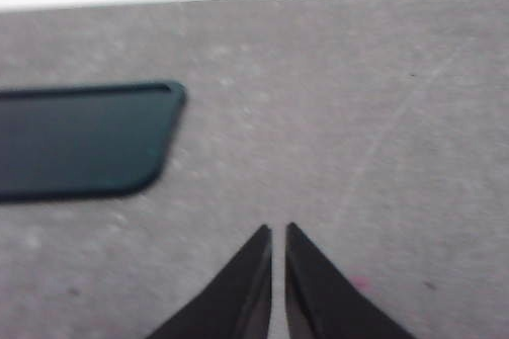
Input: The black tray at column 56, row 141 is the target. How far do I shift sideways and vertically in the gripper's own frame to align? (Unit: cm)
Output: Go 18.2 cm to the left and 7.3 cm down.
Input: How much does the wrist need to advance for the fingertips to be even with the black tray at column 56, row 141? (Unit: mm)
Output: Roughly 247 mm.
